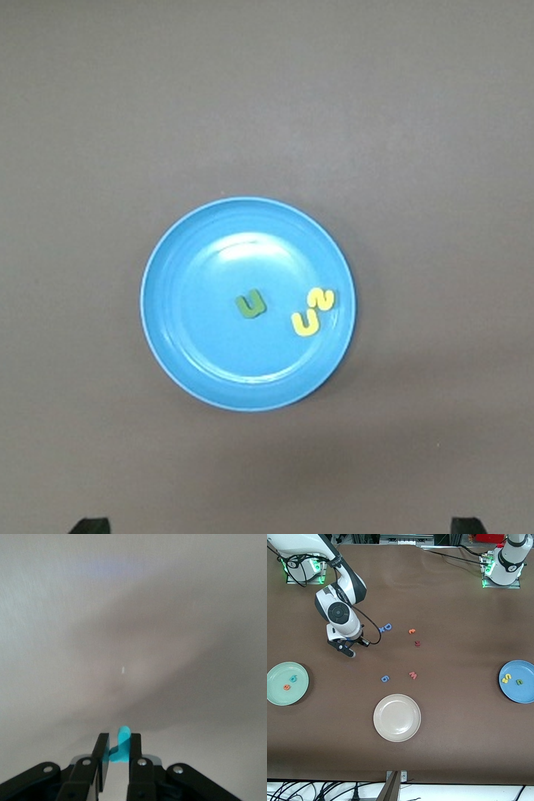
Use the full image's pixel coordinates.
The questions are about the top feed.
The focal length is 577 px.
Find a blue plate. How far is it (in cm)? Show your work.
Location: (196, 344)
Edges: (140, 304), (356, 304)
Apparent span = 356 - 140 = 216 px
Physical span ≈ 20.0 cm
Depth = focal length × physical span / apparent span = 577 × 20.0 / 216 = 53.4 cm
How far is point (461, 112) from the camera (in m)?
0.526
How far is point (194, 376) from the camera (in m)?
0.545
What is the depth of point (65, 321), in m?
0.558
